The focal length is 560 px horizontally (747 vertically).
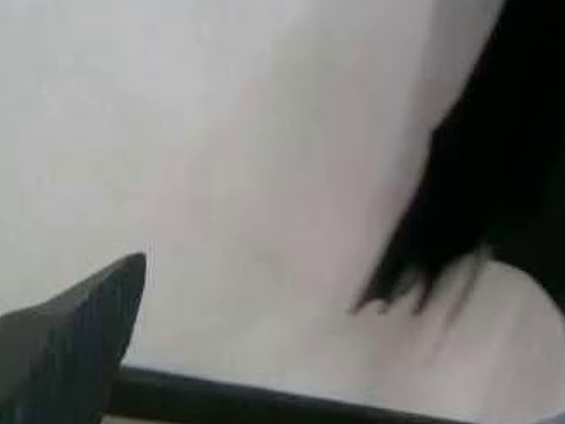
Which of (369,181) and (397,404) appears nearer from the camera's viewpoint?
(369,181)

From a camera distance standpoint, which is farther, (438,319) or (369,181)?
(438,319)

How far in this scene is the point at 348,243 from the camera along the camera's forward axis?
47.9 centimetres

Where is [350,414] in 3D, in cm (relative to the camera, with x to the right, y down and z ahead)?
(7.1, 15.9, 56.7)

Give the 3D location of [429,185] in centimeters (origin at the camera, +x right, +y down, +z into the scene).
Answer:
(9.1, -1.2, 33.9)

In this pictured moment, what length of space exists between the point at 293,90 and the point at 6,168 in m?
0.221

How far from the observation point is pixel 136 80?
0.407 metres

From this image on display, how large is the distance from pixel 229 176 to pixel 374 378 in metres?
0.229

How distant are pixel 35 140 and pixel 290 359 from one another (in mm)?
265

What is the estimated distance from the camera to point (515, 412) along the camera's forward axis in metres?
0.580

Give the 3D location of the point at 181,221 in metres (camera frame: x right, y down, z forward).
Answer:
(-0.081, 0.007, 0.460)

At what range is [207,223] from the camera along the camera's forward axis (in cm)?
46.2

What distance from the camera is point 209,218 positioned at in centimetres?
45.9

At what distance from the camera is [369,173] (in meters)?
0.448

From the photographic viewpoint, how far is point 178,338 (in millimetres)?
516

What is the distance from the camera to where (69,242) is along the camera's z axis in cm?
46.5

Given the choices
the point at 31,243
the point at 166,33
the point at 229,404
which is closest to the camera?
the point at 166,33

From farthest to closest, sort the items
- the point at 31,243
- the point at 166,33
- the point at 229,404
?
the point at 229,404, the point at 31,243, the point at 166,33

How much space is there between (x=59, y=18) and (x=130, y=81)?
5.3 cm

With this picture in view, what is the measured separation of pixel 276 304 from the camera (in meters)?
0.505

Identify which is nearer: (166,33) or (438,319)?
(166,33)

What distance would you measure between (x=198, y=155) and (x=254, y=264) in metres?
0.091

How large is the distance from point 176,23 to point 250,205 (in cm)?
12.2
